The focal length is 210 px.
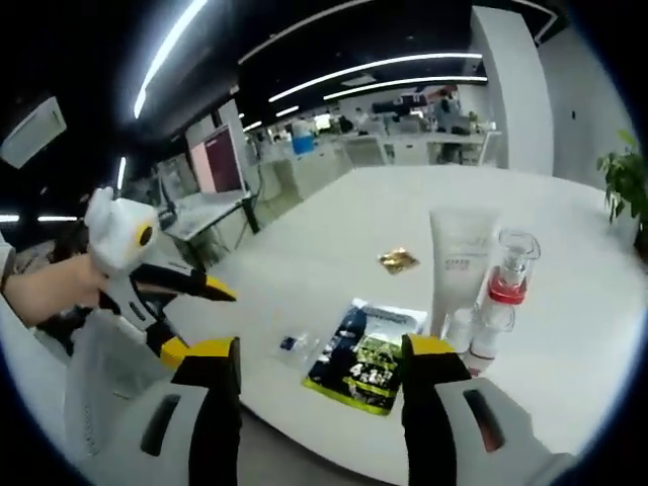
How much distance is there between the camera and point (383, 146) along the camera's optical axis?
70.55 inches

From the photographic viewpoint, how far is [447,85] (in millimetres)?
2741

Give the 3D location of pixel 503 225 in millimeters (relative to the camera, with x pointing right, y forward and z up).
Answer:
(455, 387, 47)

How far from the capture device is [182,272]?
0.698 ft

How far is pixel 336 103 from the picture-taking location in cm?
379.0

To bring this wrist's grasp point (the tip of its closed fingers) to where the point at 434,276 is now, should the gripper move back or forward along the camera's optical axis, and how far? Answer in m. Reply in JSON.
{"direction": "forward", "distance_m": 0.046}

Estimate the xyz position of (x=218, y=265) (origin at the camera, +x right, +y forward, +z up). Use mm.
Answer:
(-301, 581, -64)

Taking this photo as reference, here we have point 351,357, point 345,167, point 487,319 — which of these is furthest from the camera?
point 345,167

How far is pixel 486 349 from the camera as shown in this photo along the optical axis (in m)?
0.120

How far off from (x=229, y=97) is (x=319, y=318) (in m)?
0.555

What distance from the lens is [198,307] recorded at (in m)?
0.425

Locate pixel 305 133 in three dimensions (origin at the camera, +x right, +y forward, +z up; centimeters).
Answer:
(-29.8, 383.4, 219.0)

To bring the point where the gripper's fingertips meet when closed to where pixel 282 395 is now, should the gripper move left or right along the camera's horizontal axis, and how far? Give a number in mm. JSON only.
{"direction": "left", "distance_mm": 59}

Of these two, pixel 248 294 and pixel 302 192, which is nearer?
pixel 248 294

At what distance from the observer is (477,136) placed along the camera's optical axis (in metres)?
2.015

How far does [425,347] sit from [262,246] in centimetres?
57.7

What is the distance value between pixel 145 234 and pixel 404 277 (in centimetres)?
38.1

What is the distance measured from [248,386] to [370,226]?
0.459 meters

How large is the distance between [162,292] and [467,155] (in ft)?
12.361

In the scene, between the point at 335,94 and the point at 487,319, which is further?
the point at 335,94

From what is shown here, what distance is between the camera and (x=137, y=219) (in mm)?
141

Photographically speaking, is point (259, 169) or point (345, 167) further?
point (259, 169)

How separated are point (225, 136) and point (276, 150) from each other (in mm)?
2984

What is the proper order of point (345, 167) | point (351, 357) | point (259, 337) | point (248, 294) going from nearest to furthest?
point (351, 357) < point (259, 337) < point (248, 294) < point (345, 167)

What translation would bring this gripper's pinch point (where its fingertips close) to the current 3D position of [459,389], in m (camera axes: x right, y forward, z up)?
(0.033, -0.081, 0.008)

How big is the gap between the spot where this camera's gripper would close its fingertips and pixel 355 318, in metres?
0.191

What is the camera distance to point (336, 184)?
99.8 centimetres
